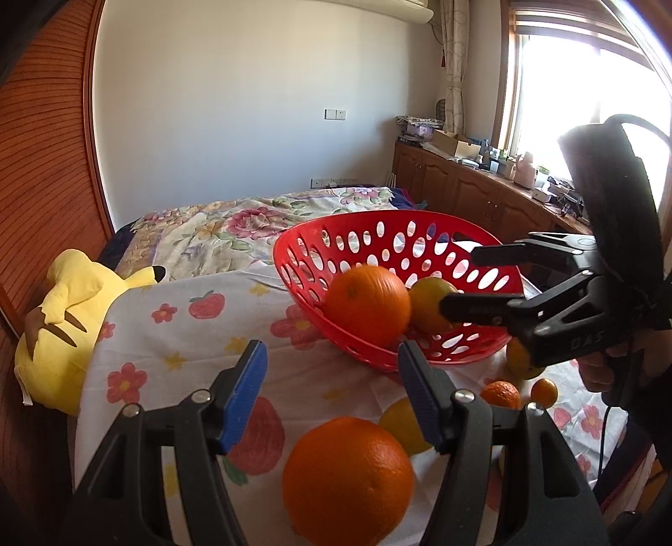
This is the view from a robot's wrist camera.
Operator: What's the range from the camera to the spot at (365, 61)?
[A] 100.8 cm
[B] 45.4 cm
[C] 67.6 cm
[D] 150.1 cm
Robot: D
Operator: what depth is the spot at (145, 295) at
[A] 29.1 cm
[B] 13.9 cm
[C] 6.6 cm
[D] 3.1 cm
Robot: A
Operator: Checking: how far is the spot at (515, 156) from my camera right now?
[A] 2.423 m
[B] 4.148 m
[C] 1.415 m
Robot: C
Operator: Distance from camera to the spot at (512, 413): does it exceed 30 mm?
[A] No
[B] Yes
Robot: B
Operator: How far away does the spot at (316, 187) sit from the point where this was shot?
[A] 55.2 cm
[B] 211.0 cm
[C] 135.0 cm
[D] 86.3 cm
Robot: B
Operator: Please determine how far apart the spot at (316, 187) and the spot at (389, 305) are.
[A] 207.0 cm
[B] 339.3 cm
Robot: A
